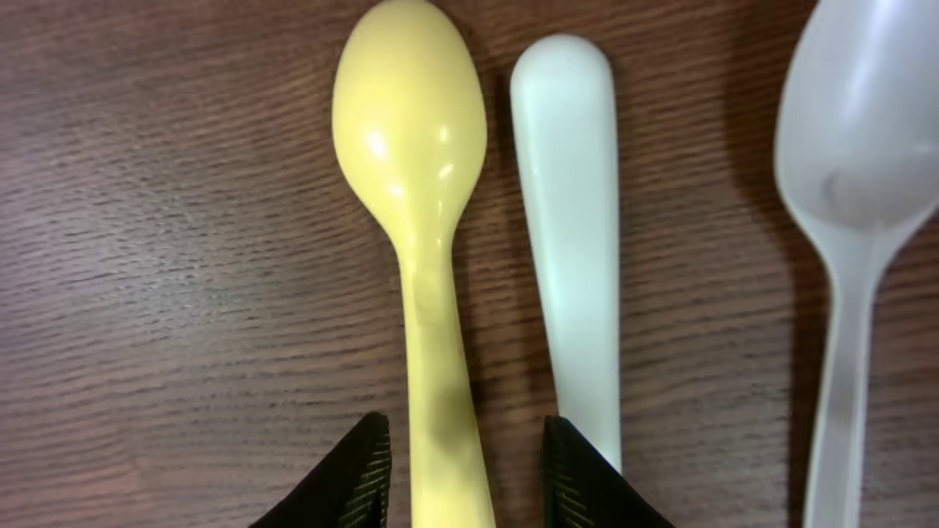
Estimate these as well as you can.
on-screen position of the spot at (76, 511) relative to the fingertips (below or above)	below
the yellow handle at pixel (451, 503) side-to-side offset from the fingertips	left: 0.3 cm
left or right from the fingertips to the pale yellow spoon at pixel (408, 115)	left
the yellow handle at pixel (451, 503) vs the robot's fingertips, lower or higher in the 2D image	lower
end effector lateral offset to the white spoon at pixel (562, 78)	right: 2.1 cm
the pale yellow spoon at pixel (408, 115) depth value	9.7 cm
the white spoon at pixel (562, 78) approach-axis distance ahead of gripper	3.6 cm
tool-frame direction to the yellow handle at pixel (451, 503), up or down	down
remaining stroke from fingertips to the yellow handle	0.5 cm
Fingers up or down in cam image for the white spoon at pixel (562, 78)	up
